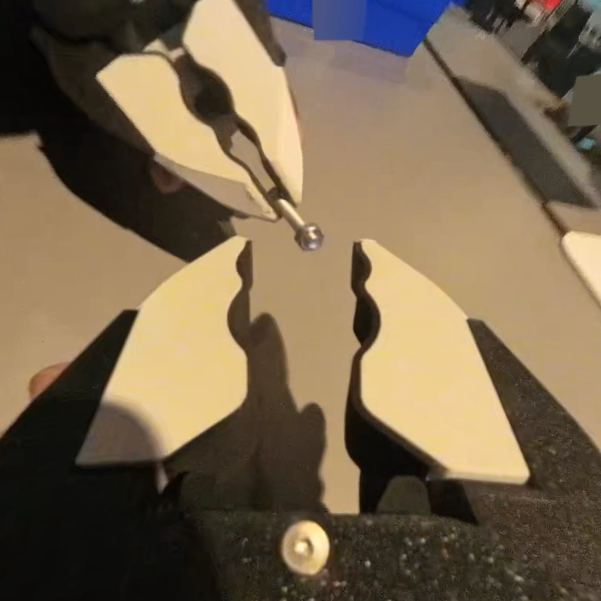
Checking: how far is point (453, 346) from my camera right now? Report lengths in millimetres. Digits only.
84
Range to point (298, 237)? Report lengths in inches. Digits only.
6
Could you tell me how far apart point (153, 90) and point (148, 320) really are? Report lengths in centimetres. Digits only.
11
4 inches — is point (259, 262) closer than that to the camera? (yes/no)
No
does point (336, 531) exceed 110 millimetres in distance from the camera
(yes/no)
No
